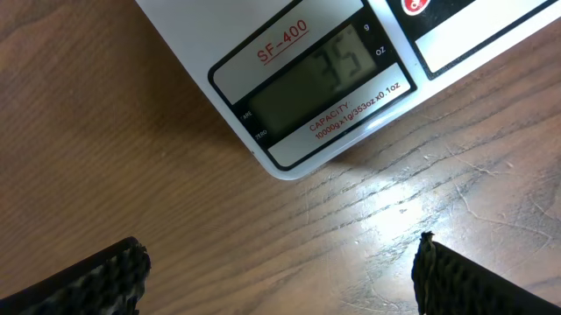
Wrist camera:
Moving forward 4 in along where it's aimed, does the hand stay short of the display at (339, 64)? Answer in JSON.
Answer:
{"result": false}
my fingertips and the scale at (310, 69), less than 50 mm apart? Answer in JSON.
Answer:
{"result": false}
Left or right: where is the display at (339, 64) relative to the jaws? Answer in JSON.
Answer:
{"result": "right"}
